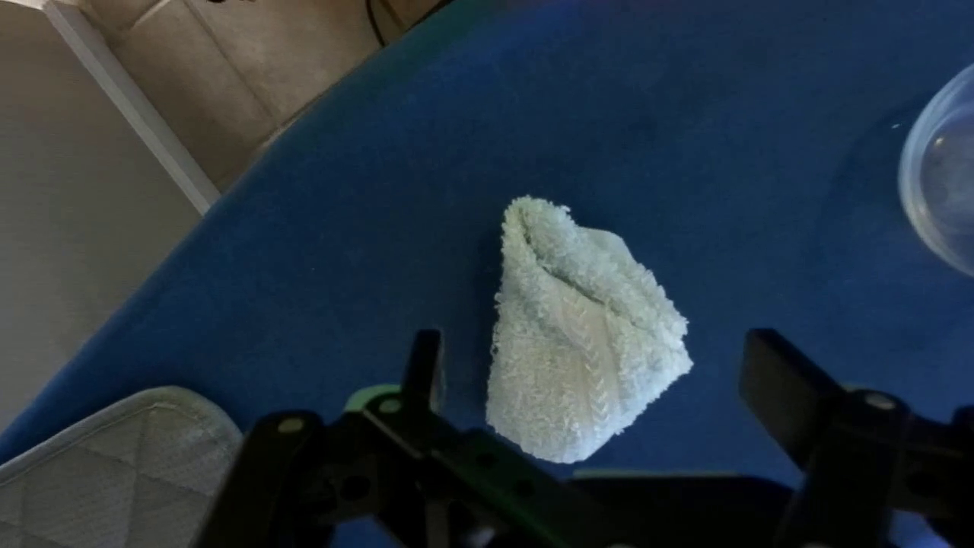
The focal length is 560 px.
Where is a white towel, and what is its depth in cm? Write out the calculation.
Position in the image: (577, 364)
Edge pixels: (583, 460), (601, 230)
Apparent span = √((601 − 583)² + (460 − 230)²) = 231 px
Physical span ≈ 9.5 cm
Distance = focal length × physical span / apparent span = 560 × 9.5 / 231 = 23.0 cm
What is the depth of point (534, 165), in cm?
24.9
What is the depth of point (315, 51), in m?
1.141
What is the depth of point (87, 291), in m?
0.806
